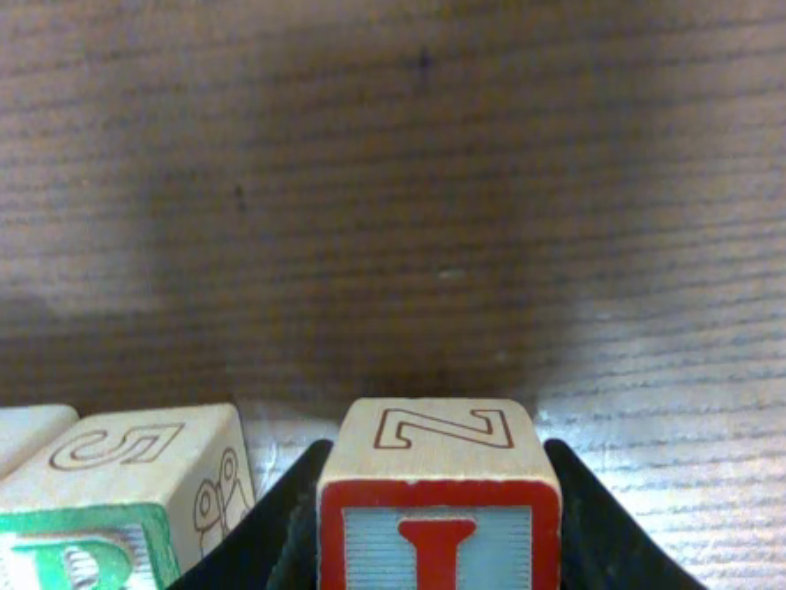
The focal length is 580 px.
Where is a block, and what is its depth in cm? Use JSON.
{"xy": [437, 483], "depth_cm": 7.1}
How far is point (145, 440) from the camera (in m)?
0.10
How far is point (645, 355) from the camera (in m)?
0.10
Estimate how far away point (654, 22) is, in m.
0.09
